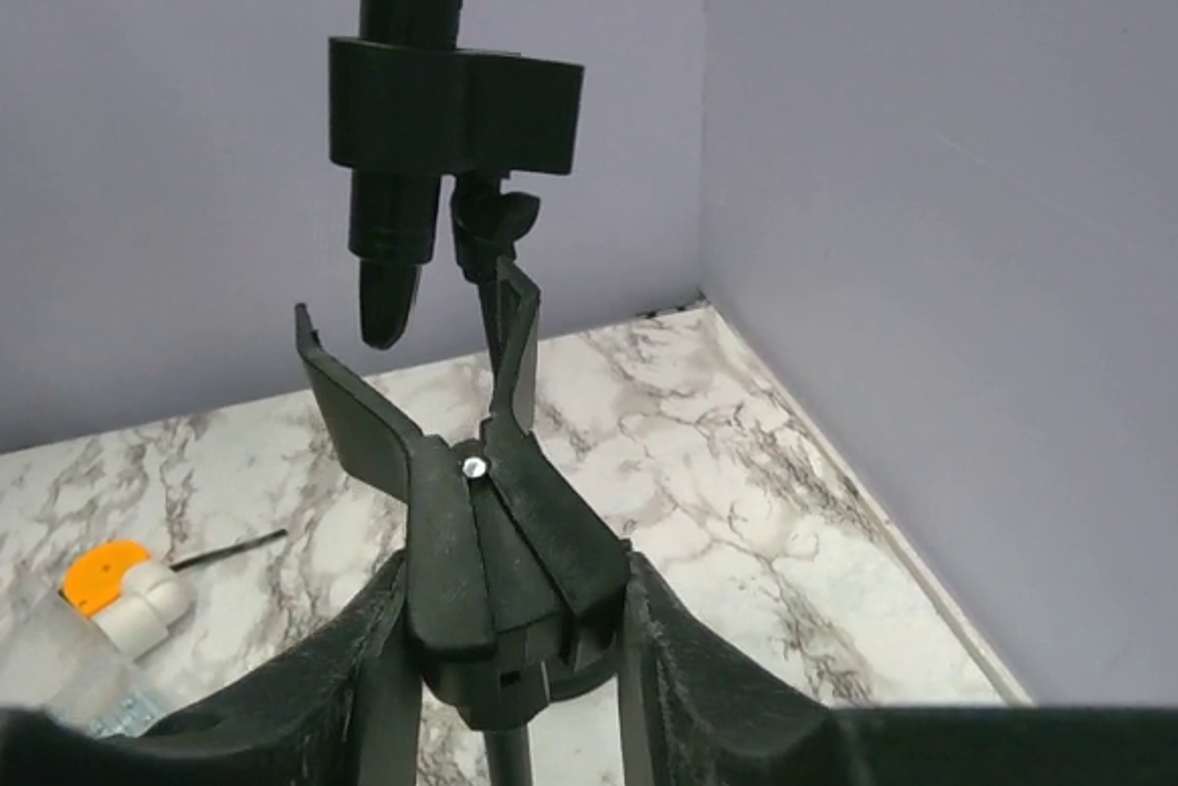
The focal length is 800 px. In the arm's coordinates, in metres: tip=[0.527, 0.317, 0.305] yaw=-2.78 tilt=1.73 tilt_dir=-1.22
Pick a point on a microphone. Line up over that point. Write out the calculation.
Microphone: at (407, 11)
Where the gripper would land: (526, 569)
Error right in the image ≈ -0.037 m
Error up in the image ≈ 0.185 m
Image right, in the arm's axes = (cos(yaw), sin(yaw)) = (cos(-2.78), sin(-2.78)) = (-0.935, -0.354)
Image up, in the arm's axes = (-sin(yaw), cos(yaw)) = (0.354, -0.935)
Move = error right * image right + error up * image up = -0.037 * (-0.935, -0.354) + 0.185 * (0.354, -0.935) = (0.100, -0.160) m
Target = tip + move = (0.527, 0.317) + (0.100, -0.160) = (0.627, 0.157) m
Distance to move = sqrt(0.100^2 + (-0.160)^2) = 0.189 m
Lined up before the move (within 0.02 m)? 0.189 >= 0.02, so no
